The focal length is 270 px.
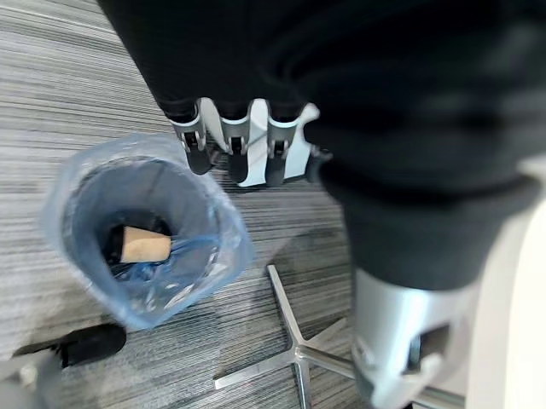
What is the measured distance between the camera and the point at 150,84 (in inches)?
3.53

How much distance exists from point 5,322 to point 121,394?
248mm

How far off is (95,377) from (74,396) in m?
0.044

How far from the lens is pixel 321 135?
67mm

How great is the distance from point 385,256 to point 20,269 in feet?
2.177

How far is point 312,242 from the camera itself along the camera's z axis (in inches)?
31.53

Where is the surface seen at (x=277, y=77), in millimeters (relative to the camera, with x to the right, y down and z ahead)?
(0, -38, 72)

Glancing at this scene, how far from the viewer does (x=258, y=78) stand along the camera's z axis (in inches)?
3.15

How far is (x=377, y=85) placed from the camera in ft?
0.167

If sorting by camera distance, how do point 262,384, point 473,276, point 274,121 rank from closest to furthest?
point 473,276
point 274,121
point 262,384

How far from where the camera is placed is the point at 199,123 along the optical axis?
14.4cm

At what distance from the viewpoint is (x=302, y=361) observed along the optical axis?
2.330 ft

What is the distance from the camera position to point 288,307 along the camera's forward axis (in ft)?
2.255

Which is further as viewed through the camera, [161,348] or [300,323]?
[300,323]

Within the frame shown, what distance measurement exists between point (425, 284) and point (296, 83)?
5.9cm

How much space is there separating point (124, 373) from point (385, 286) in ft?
2.127

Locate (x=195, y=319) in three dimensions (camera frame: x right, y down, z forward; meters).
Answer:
(-0.189, 0.229, 0.609)

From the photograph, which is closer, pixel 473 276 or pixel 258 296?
pixel 473 276

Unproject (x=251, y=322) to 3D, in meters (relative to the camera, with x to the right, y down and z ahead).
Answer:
(-0.069, 0.257, 0.665)

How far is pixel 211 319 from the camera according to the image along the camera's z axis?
62.3cm

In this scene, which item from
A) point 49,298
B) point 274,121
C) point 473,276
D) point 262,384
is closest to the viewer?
point 473,276

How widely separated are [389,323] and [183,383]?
0.651 meters

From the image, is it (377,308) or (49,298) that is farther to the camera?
(49,298)
